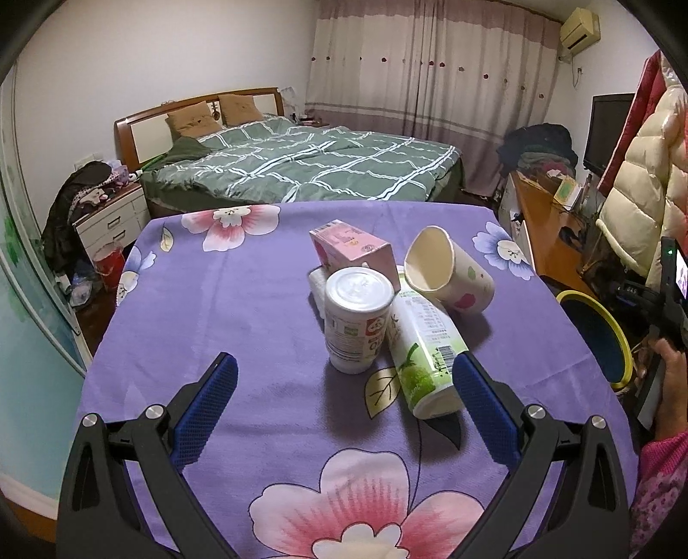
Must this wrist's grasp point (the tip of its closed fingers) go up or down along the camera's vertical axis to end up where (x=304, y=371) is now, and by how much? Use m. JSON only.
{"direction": "down", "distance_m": 0.041}

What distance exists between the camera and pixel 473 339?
0.246 metres

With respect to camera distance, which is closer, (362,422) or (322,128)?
(362,422)

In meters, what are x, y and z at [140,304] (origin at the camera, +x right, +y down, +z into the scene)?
(-0.250, 0.025, 0.259)

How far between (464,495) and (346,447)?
10.1 centimetres

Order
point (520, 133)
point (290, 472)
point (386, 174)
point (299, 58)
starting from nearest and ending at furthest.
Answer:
point (290, 472) < point (386, 174) < point (520, 133) < point (299, 58)

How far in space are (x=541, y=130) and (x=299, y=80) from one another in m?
2.903

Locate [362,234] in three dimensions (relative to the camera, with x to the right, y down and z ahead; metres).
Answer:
(0.020, -0.048, 0.254)

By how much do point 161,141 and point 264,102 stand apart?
128.5cm

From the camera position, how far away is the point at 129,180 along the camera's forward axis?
1.374 m

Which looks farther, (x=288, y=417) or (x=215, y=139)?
(x=215, y=139)

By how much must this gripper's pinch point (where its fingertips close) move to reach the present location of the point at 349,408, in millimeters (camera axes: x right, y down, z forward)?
(7, 64, 63)

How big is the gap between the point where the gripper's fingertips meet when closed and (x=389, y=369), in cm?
10.9

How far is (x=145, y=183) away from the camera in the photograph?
1.380 metres

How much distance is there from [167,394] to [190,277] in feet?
0.536

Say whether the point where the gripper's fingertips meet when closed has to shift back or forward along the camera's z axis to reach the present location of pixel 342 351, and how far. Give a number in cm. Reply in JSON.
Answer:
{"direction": "forward", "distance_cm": 6.1}

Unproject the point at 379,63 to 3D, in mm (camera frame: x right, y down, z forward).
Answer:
(447, -2572, 2275)

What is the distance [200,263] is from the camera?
1.058 feet

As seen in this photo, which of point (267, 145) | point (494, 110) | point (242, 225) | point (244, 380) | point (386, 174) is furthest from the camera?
point (494, 110)

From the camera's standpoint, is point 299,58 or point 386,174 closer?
point 386,174

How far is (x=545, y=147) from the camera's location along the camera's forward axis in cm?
151.1

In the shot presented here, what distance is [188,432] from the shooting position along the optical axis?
64mm

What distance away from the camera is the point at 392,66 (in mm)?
2239

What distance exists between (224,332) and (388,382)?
16.4 cm

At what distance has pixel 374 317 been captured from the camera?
16.6 centimetres

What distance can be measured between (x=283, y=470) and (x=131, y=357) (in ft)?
0.635

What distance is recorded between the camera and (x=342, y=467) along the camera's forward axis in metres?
0.156
